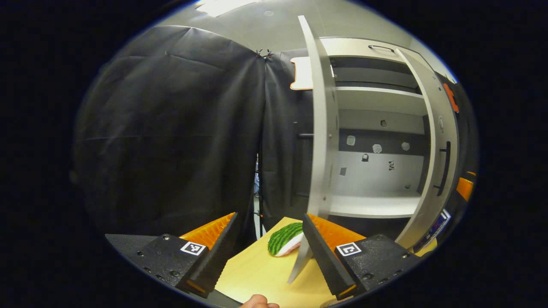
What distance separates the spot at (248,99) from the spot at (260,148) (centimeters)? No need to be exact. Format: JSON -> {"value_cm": 33}
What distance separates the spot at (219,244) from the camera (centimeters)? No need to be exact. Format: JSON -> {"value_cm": 8}
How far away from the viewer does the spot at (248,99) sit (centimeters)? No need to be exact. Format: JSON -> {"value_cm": 66}
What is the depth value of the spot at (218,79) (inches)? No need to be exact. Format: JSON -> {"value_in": 19}
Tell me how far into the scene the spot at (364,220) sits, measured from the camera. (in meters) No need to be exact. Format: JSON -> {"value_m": 0.46}
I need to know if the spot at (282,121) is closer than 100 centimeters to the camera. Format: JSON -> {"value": true}
